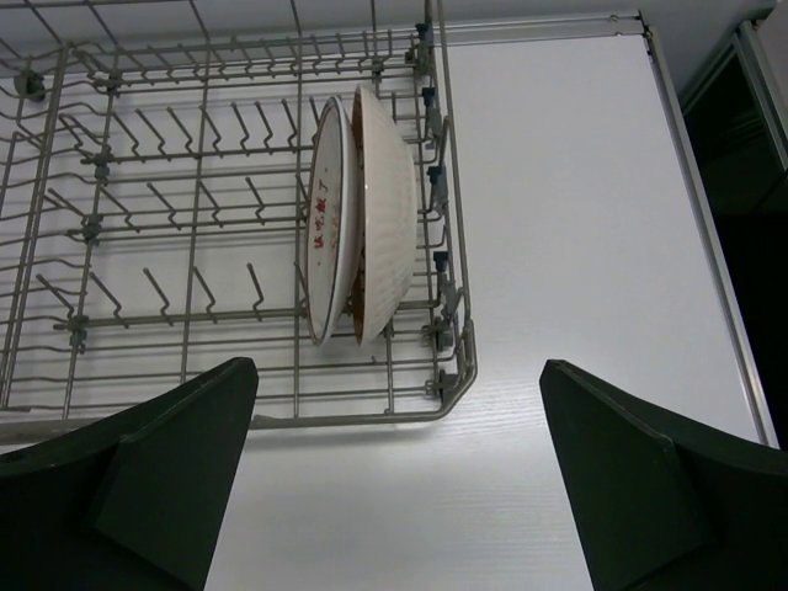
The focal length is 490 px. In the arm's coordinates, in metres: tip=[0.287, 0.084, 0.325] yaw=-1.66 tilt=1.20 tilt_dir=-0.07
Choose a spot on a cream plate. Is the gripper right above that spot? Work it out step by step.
Cream plate: at (326, 175)
Spot straight below the gripper: (415, 442)
Offset right in the picture: about -0.079 m
Offset up in the picture: about 0.240 m
Picture right, in the arm's axes = (cos(yaw), sin(yaw)) = (cos(-1.66), sin(-1.66)) = (-0.089, -0.996)
Picture up, in the arm's axes = (-sin(yaw), cos(yaw)) = (0.996, -0.089)
Move = offset right * picture right + offset up * picture up = -0.079 * (-0.089, -0.996) + 0.240 * (0.996, -0.089) = (0.246, 0.057) m
Target = tip + move = (0.287, 0.084) + (0.246, 0.057) = (0.533, 0.141) m
Length of the move = sqrt(0.246^2 + 0.057^2) = 0.253 m
Lined up (within 0.02 m)? 0.253 >= 0.02, so no
